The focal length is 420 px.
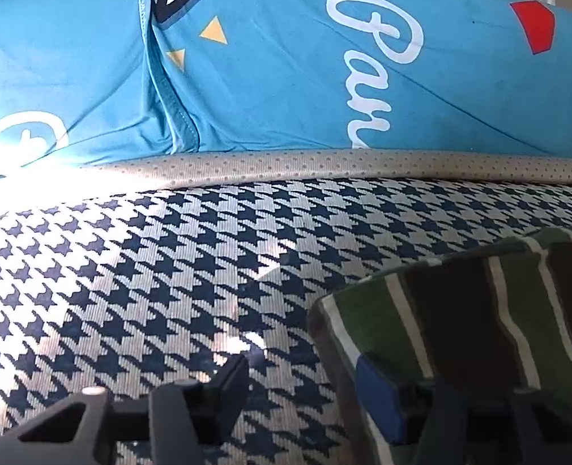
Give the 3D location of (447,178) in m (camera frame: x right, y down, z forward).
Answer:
(0.135, -0.047, 0.335)

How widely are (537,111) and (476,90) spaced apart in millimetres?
78

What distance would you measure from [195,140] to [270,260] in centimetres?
12.8

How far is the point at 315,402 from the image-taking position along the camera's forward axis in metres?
0.19

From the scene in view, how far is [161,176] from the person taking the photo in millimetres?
302

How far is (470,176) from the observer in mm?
337

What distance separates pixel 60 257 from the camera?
246 millimetres

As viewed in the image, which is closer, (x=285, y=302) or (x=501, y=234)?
(x=285, y=302)

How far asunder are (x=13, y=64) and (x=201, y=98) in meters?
0.17

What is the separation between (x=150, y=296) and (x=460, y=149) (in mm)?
292

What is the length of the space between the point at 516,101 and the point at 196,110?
0.949 ft

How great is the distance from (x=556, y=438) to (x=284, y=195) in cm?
25.2

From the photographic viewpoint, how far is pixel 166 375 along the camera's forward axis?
191 millimetres

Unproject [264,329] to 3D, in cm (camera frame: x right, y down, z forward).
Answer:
(-1.1, 5.0, 21.5)

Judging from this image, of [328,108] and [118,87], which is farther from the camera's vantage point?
[328,108]

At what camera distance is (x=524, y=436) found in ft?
0.21

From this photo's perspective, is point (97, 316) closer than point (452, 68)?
Yes

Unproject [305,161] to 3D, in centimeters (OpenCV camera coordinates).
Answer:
(1.5, -5.4, 31.9)

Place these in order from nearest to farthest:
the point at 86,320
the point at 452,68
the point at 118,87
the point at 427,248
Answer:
1. the point at 86,320
2. the point at 427,248
3. the point at 118,87
4. the point at 452,68

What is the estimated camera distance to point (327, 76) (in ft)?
1.04

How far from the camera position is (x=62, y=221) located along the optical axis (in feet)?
0.90

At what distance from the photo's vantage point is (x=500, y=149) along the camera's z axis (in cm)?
36.3

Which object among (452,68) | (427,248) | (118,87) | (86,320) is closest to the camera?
(86,320)
